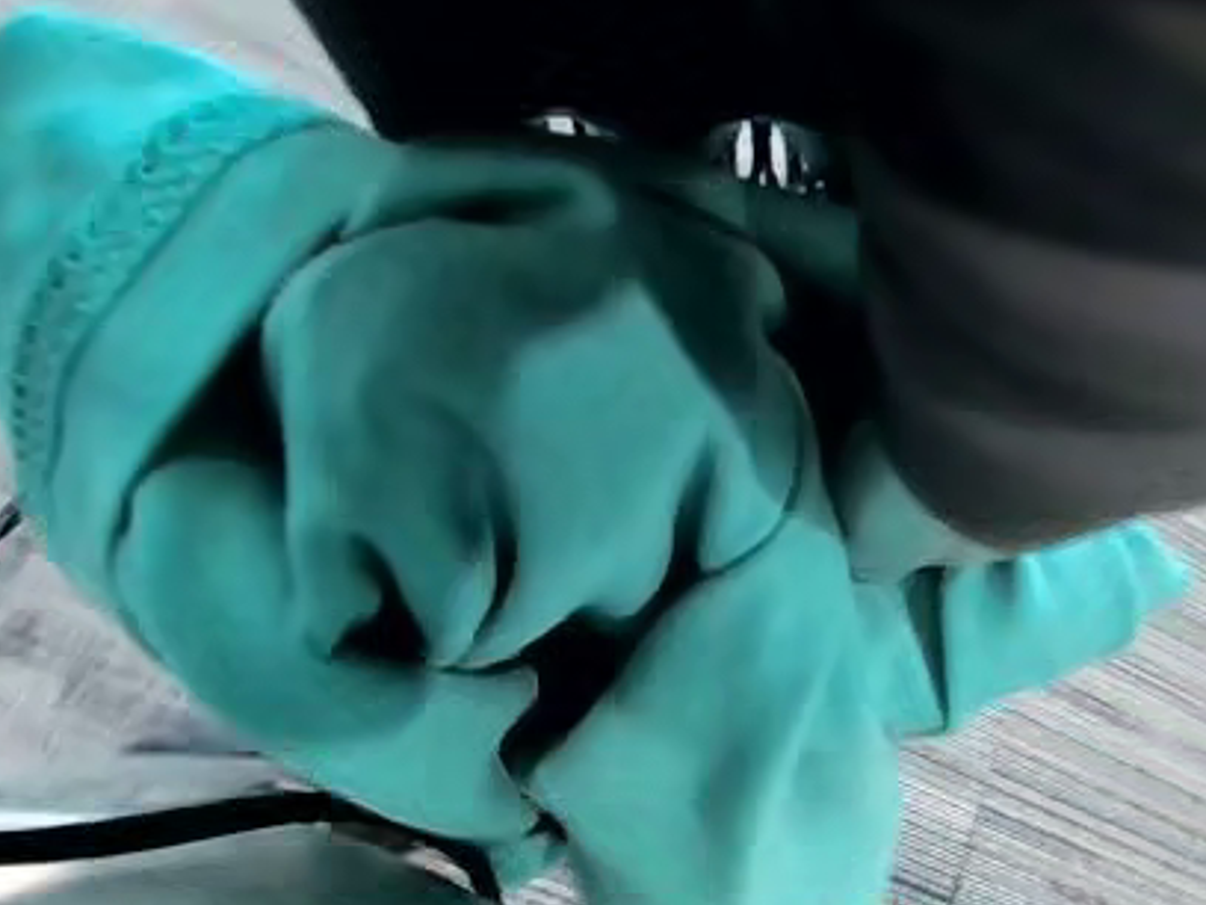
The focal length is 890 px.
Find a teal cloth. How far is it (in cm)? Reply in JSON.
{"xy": [430, 445], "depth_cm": 7.3}
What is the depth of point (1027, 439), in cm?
8.0
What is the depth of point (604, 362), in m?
0.075
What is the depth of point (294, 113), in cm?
7.9
